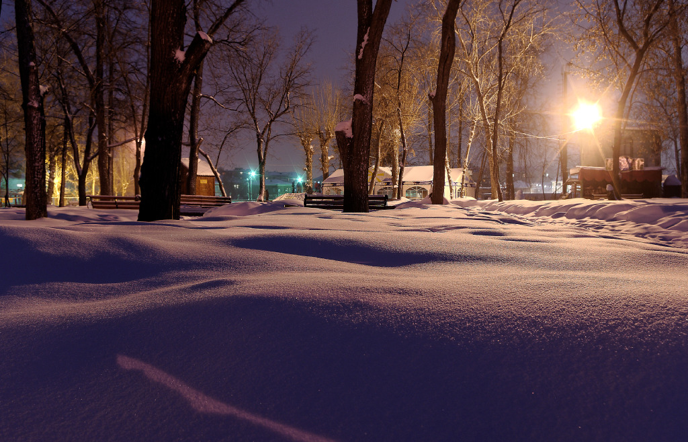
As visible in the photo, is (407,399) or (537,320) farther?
(537,320)

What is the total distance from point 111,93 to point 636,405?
735 inches

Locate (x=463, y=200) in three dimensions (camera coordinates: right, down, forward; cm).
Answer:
(588, -102, 1805)

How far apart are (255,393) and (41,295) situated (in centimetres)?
152

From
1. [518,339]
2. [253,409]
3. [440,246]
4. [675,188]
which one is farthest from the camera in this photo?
[675,188]

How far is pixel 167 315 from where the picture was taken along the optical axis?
1.41 meters

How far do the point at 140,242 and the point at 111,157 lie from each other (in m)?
19.6

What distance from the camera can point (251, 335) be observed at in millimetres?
1242

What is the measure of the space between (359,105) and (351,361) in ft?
24.8

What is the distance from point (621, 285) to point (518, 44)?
1934 centimetres

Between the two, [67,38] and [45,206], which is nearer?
[45,206]

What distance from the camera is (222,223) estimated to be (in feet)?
16.2

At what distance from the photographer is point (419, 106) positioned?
23.8m

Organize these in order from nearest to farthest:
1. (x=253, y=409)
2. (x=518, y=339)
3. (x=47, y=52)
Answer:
(x=253, y=409) → (x=518, y=339) → (x=47, y=52)

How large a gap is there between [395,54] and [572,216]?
44.9 ft

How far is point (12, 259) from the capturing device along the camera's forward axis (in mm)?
2289

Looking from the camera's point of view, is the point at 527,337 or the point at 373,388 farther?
the point at 527,337

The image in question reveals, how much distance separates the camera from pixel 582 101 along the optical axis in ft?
63.0

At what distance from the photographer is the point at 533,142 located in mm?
26516

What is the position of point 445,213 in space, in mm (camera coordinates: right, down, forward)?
(2005, -146, 7254)

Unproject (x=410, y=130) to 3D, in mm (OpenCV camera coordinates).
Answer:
(4677, -6410, 26031)

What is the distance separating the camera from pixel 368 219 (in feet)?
18.1

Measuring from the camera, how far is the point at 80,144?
26969 mm
